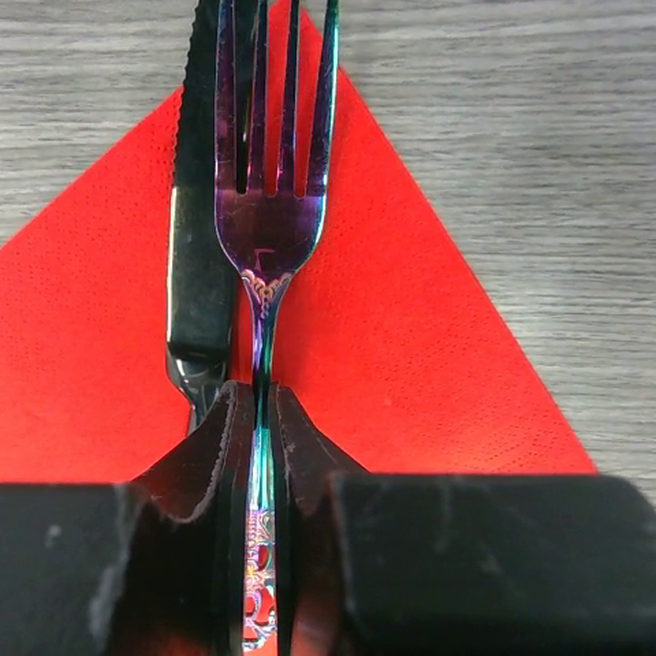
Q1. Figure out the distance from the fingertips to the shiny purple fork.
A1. 46 mm

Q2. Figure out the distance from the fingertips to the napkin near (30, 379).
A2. 74 mm

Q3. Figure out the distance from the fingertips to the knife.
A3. 36 mm

